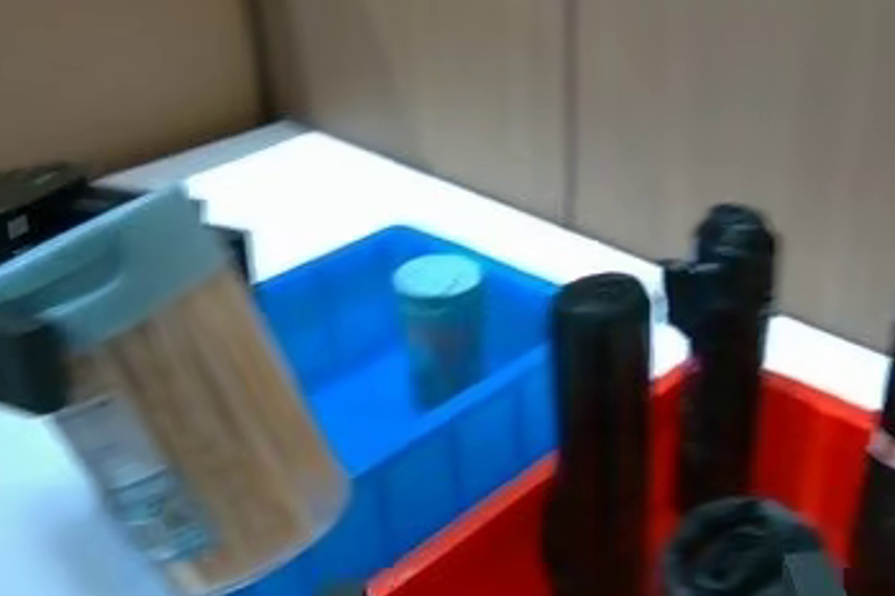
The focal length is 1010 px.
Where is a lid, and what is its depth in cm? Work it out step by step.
Location: (111, 269)
Edge pixels: (67, 231), (121, 330)
Span in pixels = √((121 - 67)² + (330 - 231)²) = 113 px
Physical span ≈ 2.1 cm
Depth = focal length · physical span / span in pixels = 1010 · 2.1 / 113 = 18.8 cm
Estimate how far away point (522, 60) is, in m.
0.750
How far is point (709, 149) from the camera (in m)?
0.671
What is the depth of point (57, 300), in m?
0.191
